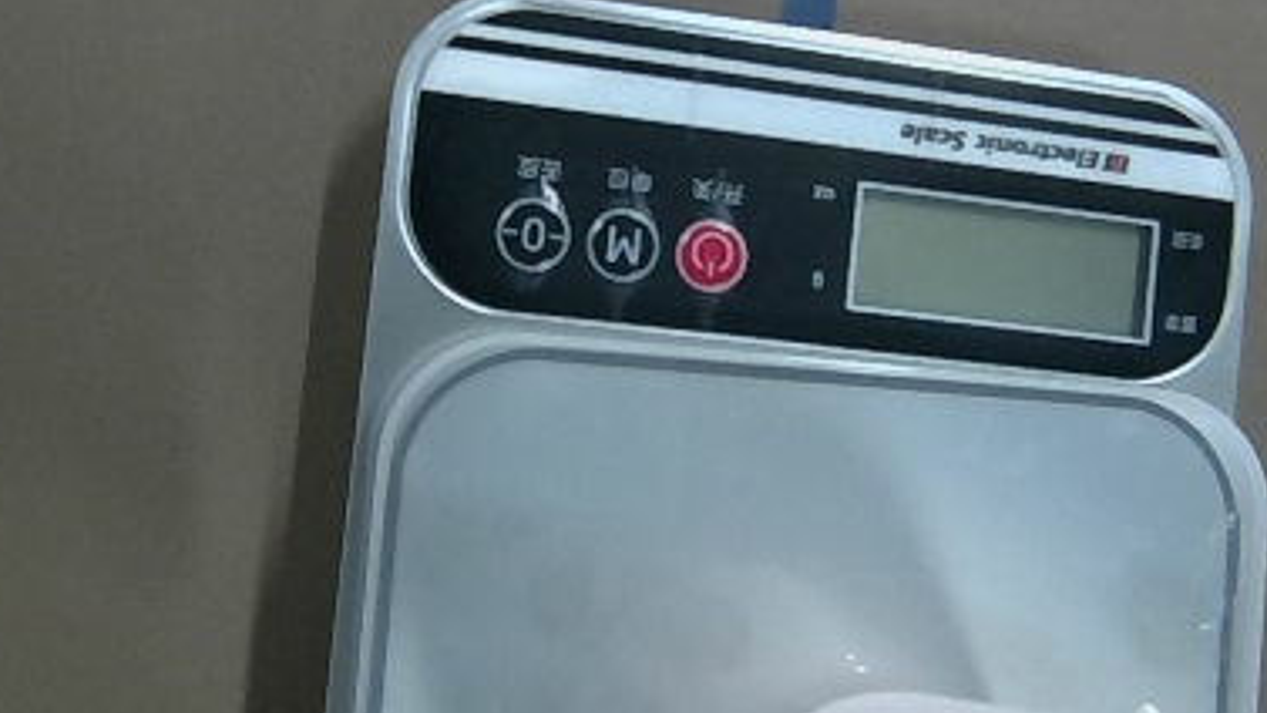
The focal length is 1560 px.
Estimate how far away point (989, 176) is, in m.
0.263
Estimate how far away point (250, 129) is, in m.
0.259
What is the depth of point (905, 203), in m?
0.260
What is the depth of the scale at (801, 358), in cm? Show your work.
Actual span ≈ 15.0 cm
Opposite edges: (346, 546), (1258, 648)
Apparent span = √((1258 - 346)² + (648 - 546)²) = 918 px
Depth = focal length × actual span / apparent span = 1560 × 15.0 / 918 = 25.5 cm
